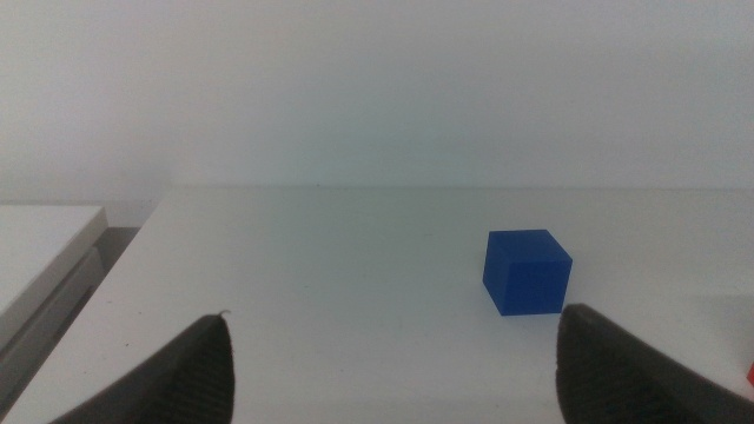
Q: Jaw opening for the blue cube at (527, 271)? (Unit: cm)
A: 7
Q: Could you work out the distance between the pale ledge at (48, 254) and the blue cube at (527, 271)? (Unit: cm)
A: 43
Q: the depth at the pale ledge at (48, 254)? (Unit: cm)
A: 50
Q: How much distance separates the camera from the blue cube at (527, 271)? (Unit: cm)
A: 41
